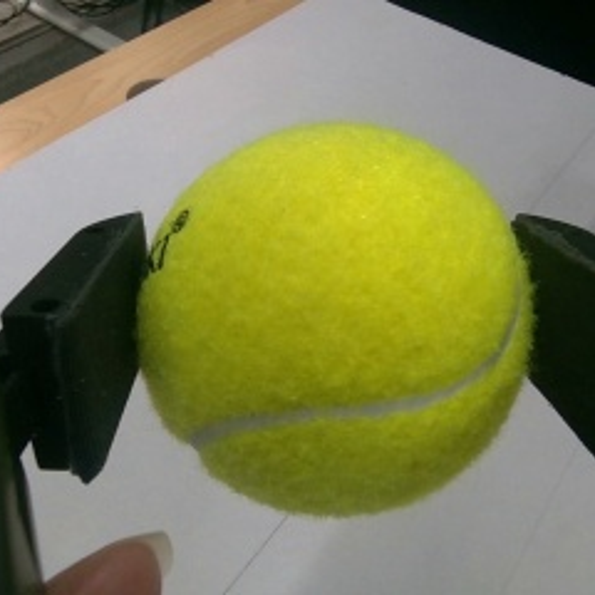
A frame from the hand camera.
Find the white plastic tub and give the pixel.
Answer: I don't see a white plastic tub.
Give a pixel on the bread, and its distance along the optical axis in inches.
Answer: No bread in view, so I can't say.
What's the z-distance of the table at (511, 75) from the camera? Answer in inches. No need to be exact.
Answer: 19 inches
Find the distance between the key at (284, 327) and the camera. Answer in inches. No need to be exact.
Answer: I don't see the key anywhere in the frame.
